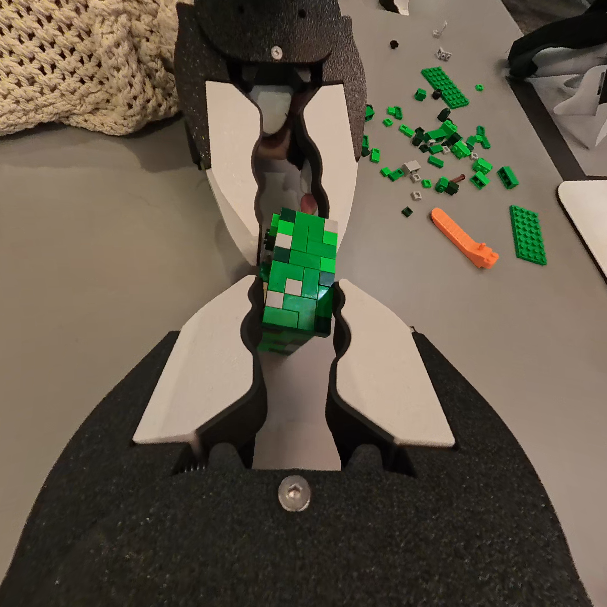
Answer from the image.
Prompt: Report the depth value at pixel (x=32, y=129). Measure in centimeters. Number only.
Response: 20

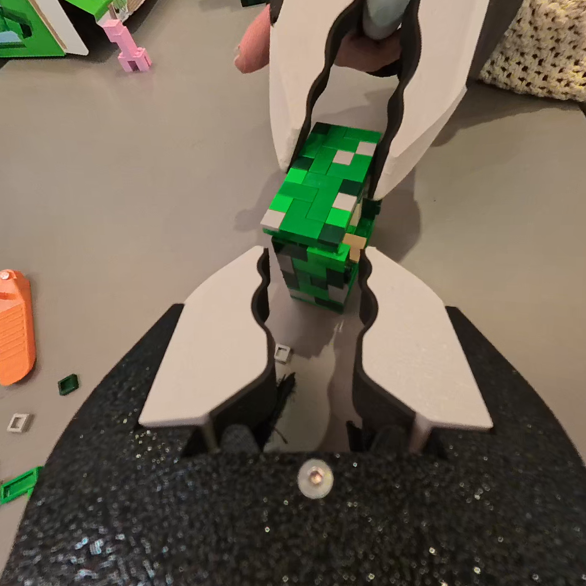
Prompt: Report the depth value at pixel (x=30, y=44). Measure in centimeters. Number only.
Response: 32

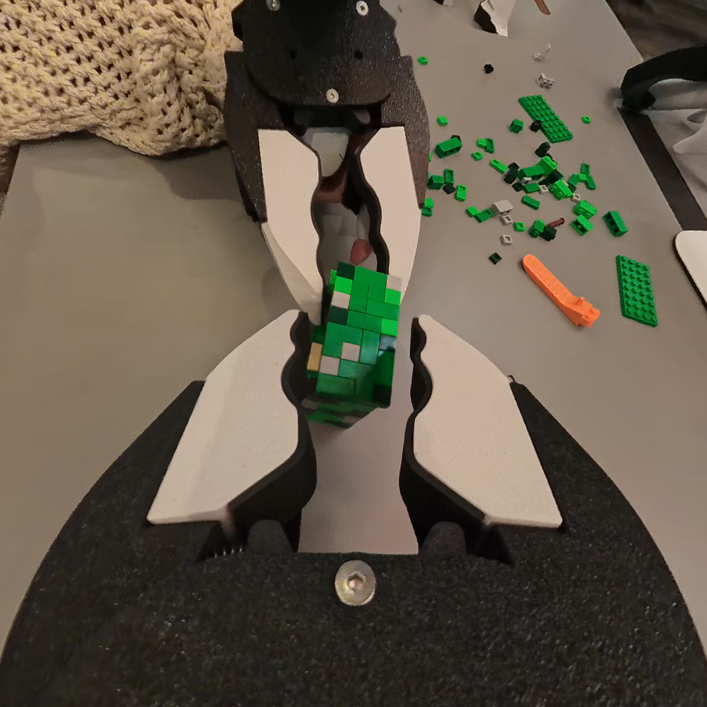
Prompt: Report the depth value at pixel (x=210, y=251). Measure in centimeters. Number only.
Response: 22

